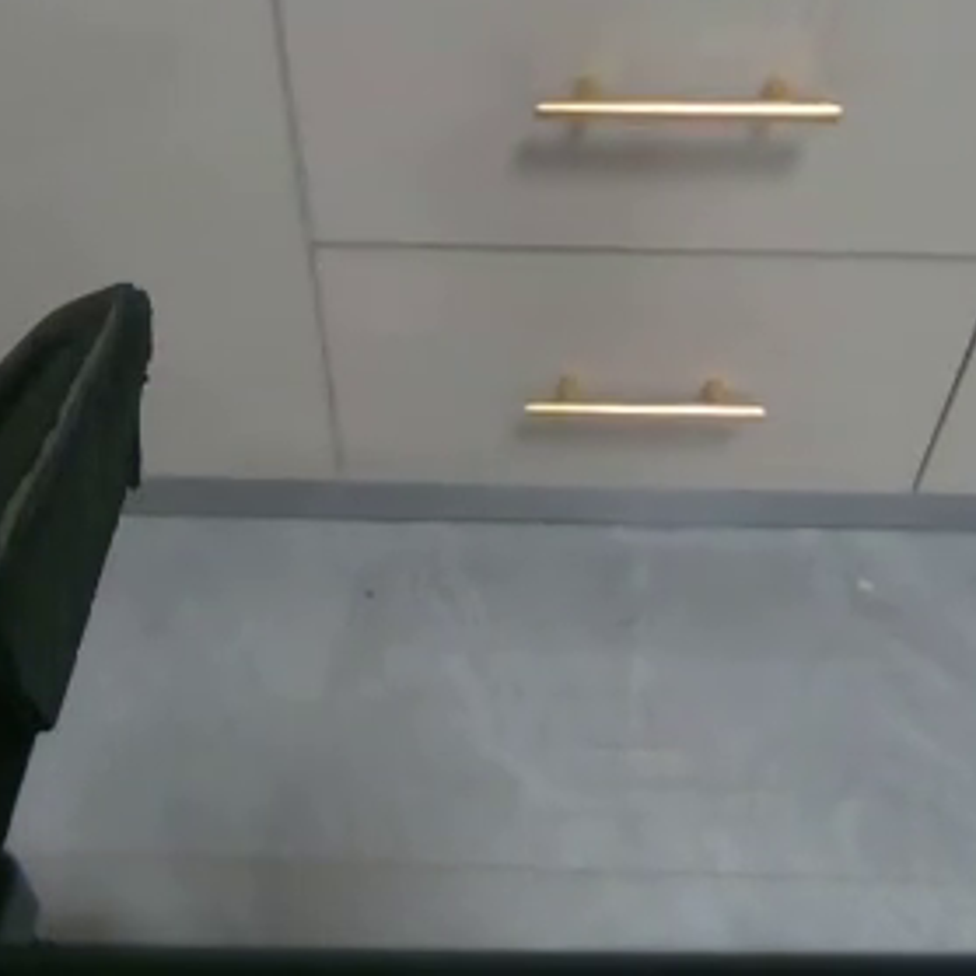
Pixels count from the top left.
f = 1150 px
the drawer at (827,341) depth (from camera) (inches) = 28.5
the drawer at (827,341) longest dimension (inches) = 15.9
